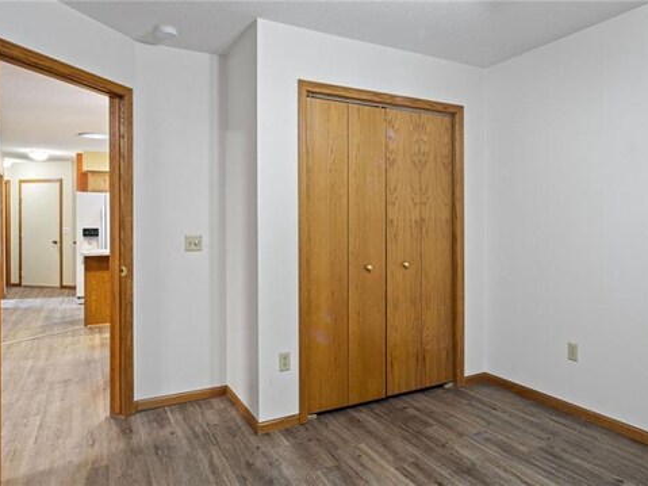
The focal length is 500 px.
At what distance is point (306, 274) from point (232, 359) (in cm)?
88

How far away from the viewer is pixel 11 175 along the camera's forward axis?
946 centimetres

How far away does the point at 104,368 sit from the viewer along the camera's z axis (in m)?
4.17

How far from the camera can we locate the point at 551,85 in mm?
3065

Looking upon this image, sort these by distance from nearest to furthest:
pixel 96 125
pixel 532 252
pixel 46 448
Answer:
1. pixel 46 448
2. pixel 532 252
3. pixel 96 125

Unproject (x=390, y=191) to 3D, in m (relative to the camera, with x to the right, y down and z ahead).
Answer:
(0.44, -0.34, 3.25)

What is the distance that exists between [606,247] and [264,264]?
196 centimetres

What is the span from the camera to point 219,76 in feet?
11.1

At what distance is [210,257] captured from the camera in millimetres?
3396

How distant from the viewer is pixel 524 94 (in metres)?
3.27

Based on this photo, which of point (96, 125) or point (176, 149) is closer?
point (176, 149)

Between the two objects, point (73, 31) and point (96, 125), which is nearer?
point (73, 31)

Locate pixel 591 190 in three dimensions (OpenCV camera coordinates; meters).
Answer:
(1.57, -0.31, 2.82)

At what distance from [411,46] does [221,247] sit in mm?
1812

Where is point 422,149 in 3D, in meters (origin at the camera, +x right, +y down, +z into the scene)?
(0.68, -0.64, 3.37)

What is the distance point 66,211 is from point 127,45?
7.15 metres

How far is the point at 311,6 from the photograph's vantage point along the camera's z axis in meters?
2.62

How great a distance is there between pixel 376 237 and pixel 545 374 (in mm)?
1416

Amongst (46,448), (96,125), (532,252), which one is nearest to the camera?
(46,448)

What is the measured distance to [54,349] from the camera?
4.80 meters

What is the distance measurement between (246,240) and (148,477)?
1.34m

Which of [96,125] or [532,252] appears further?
[96,125]

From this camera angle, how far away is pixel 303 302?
9.76 feet
